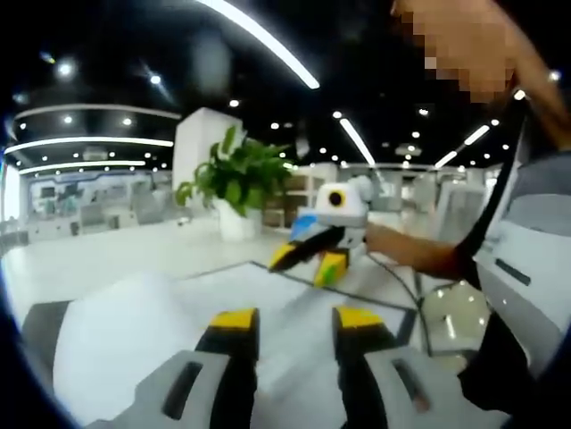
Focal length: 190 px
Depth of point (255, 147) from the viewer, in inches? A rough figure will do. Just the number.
23

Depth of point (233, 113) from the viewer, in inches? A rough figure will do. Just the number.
123

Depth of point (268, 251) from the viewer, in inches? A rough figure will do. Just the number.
18

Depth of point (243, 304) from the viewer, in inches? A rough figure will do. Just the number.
9

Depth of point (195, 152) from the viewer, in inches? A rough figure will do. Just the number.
100

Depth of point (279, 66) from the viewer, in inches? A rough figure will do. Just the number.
78

